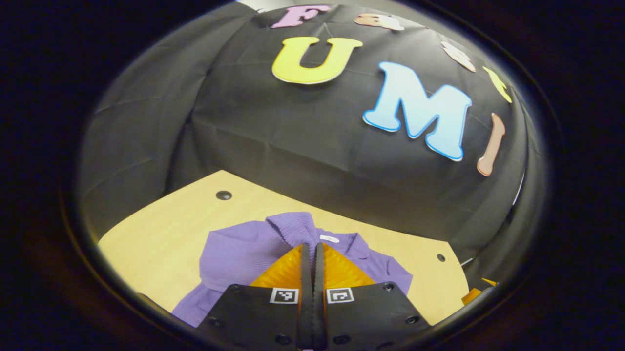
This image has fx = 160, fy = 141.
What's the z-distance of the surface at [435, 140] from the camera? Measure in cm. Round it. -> Around 41 cm.
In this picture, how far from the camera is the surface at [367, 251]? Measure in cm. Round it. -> Somewhere near 40 cm.
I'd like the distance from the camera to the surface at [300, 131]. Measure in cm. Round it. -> Roughly 56 cm from the viewpoint.
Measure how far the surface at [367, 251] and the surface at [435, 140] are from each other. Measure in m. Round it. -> approx 0.49 m
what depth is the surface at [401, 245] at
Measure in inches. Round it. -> About 19 in.
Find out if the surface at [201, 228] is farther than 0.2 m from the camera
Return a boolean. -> True
